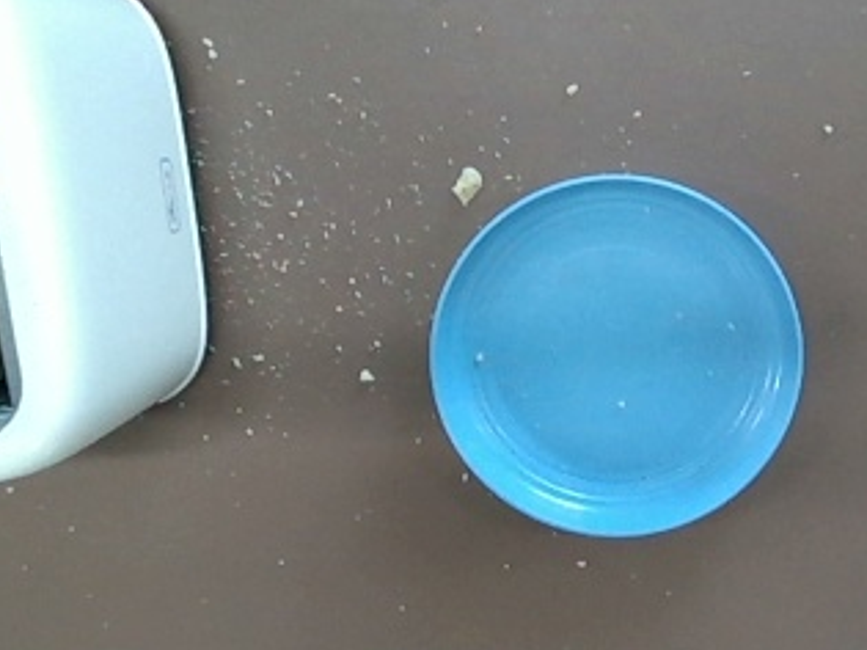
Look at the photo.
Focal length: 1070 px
[request] I'd like to know the width of the blue plate.
[reply] 19.7 centimetres
[request] how far the blue plate @ (615, 342) from the toaster @ (4, 92)
[reply] 31.9 centimetres
[request] The toaster — depth?
[reply] 42.0 centimetres
[request] Let me know the depth of the blue plate.
[reply] 58.6 centimetres
